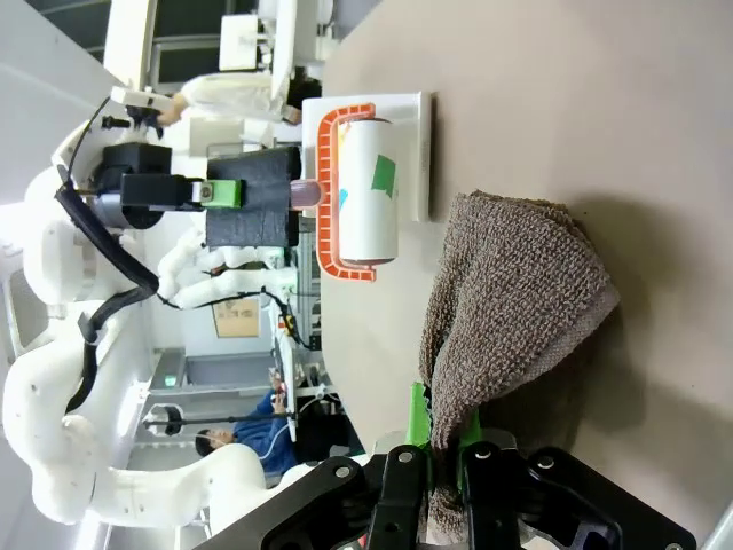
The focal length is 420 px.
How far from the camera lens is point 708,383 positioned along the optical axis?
110mm

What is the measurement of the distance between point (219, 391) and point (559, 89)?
4.86 metres

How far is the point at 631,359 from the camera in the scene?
0.15 m

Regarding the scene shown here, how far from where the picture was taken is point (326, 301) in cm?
76.1

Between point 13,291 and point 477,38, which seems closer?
point 477,38

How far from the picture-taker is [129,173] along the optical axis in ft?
1.07

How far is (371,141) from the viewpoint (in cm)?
27.3

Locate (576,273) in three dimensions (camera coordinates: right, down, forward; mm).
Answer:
(61, -4, 108)

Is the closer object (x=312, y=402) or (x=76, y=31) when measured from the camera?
(x=312, y=402)

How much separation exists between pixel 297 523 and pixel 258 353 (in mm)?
5185

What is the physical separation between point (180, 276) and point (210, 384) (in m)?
3.14

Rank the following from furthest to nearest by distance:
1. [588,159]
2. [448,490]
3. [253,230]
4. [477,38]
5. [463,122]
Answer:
[253,230] > [463,122] > [477,38] > [588,159] > [448,490]

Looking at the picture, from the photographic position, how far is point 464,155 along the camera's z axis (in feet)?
0.90

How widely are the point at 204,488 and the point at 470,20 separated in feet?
2.70

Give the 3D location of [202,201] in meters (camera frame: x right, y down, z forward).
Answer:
(-0.129, -0.071, 0.321)

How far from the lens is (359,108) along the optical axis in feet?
0.91

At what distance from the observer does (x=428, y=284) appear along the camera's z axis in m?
0.34

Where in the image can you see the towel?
(515, 303)

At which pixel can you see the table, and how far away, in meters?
(653, 127), 0.127 meters
